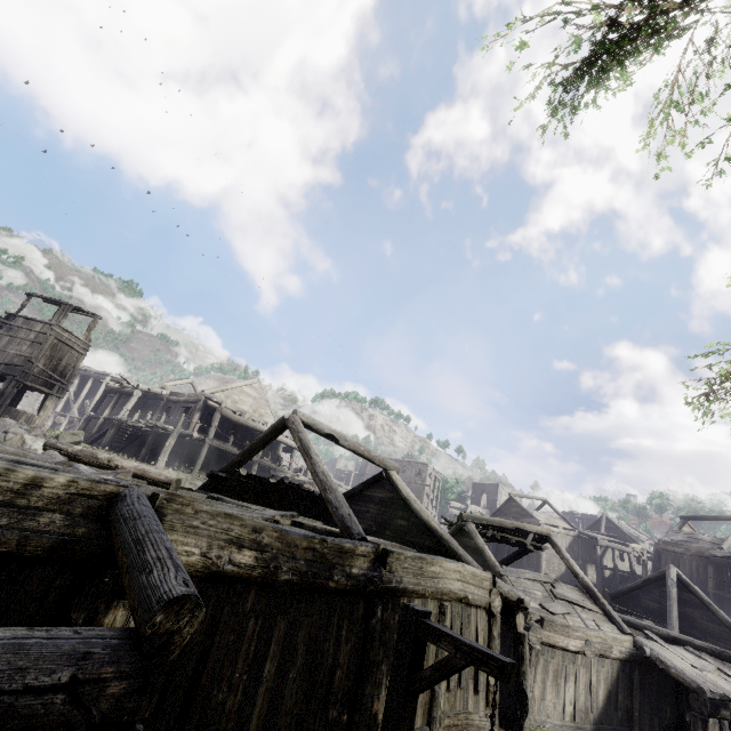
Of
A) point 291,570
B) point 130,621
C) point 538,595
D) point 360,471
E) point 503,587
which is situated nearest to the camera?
point 130,621

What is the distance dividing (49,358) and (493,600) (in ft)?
93.8

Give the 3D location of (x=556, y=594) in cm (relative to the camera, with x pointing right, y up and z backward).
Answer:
(778, -932, -1487)

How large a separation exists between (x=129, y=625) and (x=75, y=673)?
2470 millimetres

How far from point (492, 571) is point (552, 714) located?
4.52m

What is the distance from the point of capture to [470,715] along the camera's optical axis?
27.1 ft

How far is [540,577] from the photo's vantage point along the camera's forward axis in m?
15.8

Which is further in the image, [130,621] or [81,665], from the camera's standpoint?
[130,621]

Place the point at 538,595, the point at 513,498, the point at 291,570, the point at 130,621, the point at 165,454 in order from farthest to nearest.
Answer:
1. the point at 513,498
2. the point at 165,454
3. the point at 538,595
4. the point at 291,570
5. the point at 130,621

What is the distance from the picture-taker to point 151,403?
29000 millimetres

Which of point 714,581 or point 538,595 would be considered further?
point 714,581

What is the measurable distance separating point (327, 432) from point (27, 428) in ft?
52.8

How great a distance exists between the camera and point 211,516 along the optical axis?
512 cm

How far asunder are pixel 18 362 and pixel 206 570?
25.9 meters

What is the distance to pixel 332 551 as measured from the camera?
6469 millimetres

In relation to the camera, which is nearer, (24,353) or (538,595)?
(538,595)

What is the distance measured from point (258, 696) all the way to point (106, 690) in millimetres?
3885

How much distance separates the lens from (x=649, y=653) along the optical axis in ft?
45.1

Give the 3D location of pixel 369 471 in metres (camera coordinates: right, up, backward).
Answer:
(0.59, -15.56, -53.81)

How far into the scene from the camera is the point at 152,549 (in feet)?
10.4

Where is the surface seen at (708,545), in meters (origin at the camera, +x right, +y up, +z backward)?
(28.51, -14.94, -30.36)

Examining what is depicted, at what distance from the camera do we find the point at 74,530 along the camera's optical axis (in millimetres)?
3975

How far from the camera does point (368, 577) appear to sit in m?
6.86
